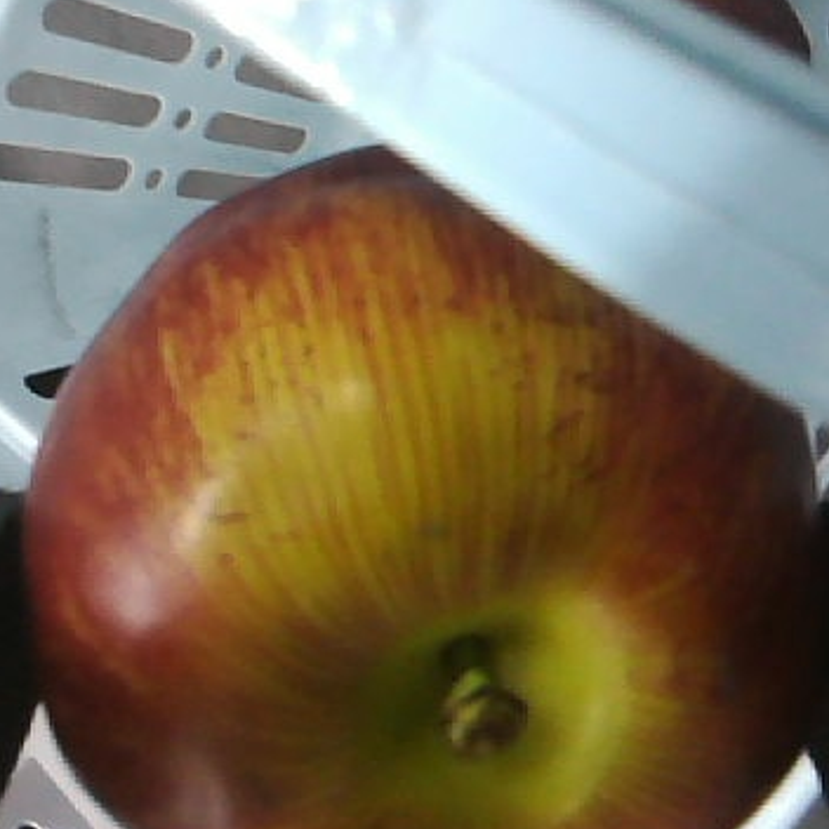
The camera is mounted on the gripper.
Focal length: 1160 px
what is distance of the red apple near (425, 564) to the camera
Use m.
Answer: 0.091
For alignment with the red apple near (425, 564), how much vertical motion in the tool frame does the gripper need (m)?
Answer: 0.020 up
